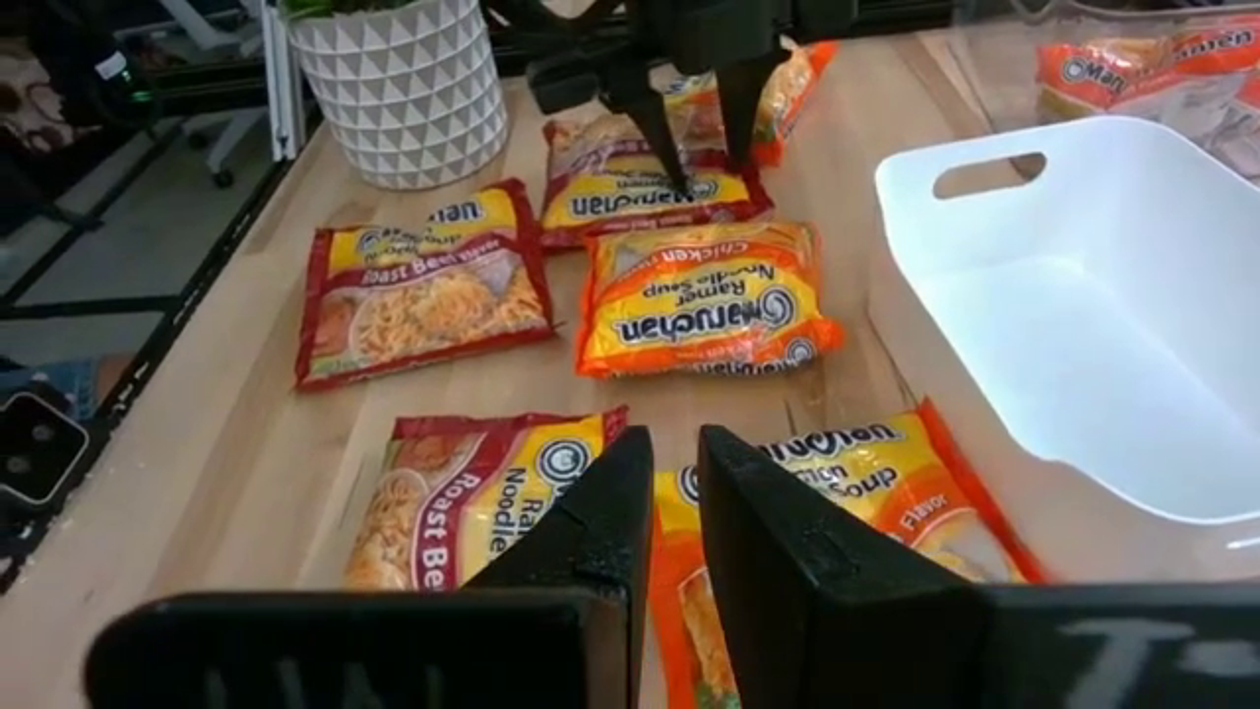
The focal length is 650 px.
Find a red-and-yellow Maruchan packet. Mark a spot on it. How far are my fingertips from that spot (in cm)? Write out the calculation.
Where the fingertips would meet: at (691, 464), depth ≈ 10.9 cm
Red-and-yellow Maruchan packet: at (426, 294), depth ≈ 34.6 cm
Ahead = object depth - fingertip depth = 34.6 - 10.9 = 23.7 cm
Right of the fingertips ≈ -11.9 cm
Down from the fingertips ≈ -5.1 cm
Total distance = √(ahead² + right² + down²) = √(23.7² + (-11.9)² + (-5.1)²) = 27.0 cm
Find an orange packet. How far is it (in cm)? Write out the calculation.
Pixel: (701, 292)
Edges: (583, 302), (818, 296)
Apparent span = √((818 - 583)² + (302 - 296)²) = 235 px
Real span ≈ 11.7 cm
Depth = focal length × real span / apparent span = 650 × 11.7 / 235 = 32.4 cm
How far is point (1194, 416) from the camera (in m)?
0.275
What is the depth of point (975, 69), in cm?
50.4
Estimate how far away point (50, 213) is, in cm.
214.3
